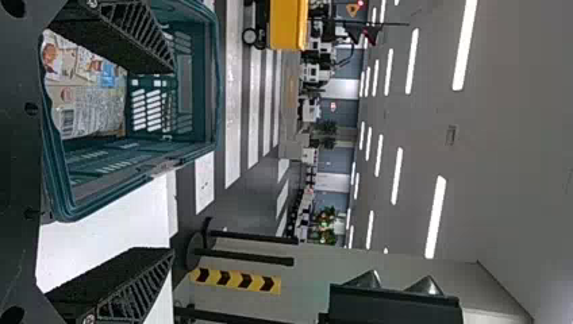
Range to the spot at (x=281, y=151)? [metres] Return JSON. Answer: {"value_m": 6.76}
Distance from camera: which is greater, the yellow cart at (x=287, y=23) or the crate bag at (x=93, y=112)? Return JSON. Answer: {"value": "yellow cart"}
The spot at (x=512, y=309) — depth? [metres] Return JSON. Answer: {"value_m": 2.23}
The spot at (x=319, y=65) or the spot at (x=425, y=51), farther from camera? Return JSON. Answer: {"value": "spot at (x=319, y=65)"}
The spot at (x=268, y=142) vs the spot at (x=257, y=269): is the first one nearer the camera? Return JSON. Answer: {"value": false}
